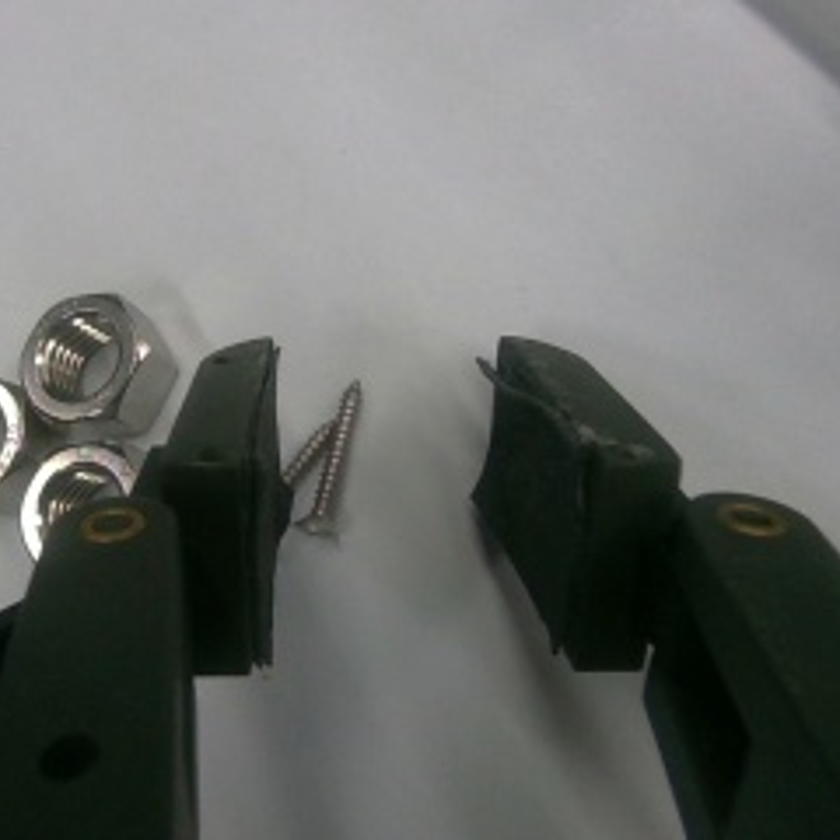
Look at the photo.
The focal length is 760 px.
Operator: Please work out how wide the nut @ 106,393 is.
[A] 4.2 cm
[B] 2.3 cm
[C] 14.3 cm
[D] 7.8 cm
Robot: B
